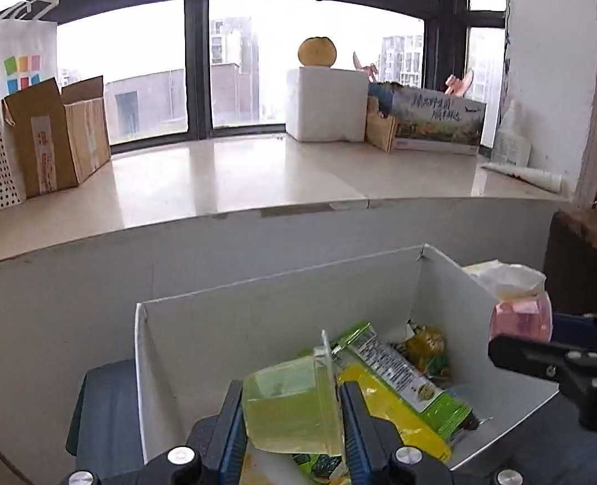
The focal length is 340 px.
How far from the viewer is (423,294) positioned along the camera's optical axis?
0.35 m

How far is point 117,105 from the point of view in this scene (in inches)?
30.05

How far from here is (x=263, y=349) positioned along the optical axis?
0.31m

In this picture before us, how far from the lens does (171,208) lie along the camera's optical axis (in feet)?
1.31

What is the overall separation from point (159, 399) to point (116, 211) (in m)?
0.28

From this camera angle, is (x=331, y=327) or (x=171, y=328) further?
(x=331, y=327)

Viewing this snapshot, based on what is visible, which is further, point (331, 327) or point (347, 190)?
point (347, 190)

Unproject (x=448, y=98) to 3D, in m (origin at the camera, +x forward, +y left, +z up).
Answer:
(0.727, -0.357, 0.363)

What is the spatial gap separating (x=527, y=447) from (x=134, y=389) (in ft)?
1.35

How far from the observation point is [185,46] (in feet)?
2.41

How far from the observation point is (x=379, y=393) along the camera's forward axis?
0.900ft

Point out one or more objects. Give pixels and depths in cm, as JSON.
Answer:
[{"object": "white box", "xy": [168, 362], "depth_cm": 27.6}, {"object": "windowsill", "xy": [246, 178], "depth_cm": 50.4}, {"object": "orange fruit", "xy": [317, 51], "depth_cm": 71.4}]

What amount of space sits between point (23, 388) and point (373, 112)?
87.0 centimetres

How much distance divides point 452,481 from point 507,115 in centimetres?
88.7

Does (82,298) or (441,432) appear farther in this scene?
(82,298)

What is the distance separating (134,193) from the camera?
46.5cm

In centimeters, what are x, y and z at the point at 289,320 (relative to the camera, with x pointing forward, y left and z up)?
(30.7, 0.8, -7.1)

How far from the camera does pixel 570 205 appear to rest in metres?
0.58
